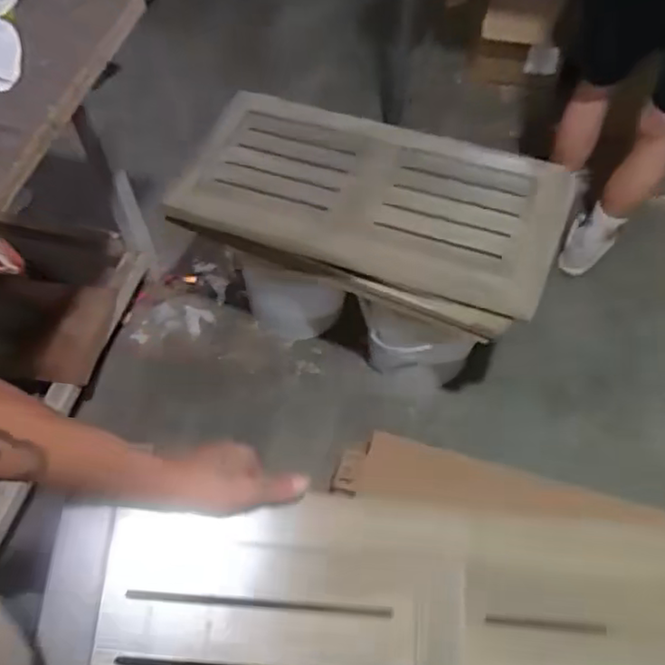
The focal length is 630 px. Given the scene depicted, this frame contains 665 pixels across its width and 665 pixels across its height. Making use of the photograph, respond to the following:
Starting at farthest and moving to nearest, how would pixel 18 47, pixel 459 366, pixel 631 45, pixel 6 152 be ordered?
pixel 631 45 > pixel 459 366 > pixel 18 47 > pixel 6 152

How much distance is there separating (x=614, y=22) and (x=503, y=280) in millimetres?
1070

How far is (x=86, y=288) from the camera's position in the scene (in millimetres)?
1630

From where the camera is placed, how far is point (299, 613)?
59.4cm

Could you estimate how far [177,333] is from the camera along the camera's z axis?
1.699m

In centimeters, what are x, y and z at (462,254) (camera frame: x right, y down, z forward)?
(24.7, -14.6, 123.3)

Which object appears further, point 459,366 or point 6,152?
point 459,366

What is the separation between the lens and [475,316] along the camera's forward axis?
1198mm

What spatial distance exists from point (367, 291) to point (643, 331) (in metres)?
0.748

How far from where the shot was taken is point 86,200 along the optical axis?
173.2 centimetres

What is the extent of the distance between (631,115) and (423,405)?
82.4 centimetres

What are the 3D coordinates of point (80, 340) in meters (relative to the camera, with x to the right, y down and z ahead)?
(-0.651, 0.022, 1.612)

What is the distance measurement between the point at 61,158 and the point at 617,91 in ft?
4.553

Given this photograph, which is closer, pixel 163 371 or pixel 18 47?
pixel 18 47

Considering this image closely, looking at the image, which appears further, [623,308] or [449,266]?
[623,308]

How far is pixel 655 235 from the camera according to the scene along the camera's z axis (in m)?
1.776

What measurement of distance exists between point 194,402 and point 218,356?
0.137 metres

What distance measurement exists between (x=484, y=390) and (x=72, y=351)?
3.466ft

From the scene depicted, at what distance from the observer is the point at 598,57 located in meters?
1.923

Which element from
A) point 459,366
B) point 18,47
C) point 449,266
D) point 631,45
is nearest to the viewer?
point 18,47

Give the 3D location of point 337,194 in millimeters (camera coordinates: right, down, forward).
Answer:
(8, -276, 1308)

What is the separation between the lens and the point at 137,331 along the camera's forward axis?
1.691 meters

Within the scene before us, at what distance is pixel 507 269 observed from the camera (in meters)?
1.202
